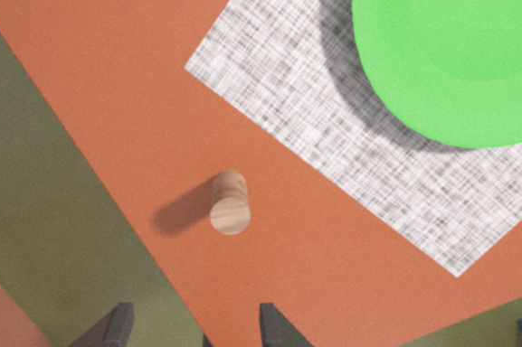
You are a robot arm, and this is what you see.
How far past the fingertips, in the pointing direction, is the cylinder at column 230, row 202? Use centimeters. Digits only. 11.8
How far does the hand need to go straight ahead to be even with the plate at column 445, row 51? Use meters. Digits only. 0.180
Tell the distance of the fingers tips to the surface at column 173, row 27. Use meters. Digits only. 0.221
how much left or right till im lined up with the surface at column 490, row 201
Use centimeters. right: 25.4
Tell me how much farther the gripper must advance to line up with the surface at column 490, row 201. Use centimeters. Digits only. 18.4
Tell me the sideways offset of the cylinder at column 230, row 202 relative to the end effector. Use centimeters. right: 1.6
